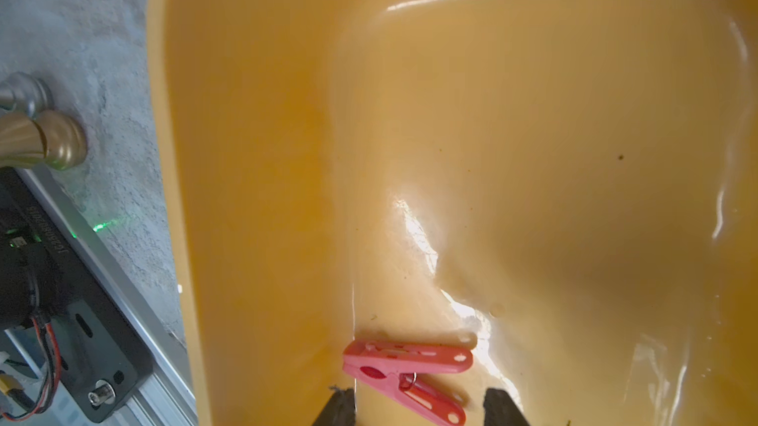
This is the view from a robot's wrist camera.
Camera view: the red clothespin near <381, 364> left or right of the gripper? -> Left.
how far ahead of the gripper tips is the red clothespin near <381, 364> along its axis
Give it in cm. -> Approximately 3.9cm.
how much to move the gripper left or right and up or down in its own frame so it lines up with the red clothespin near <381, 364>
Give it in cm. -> Left by 1.7cm, down by 3.0cm.
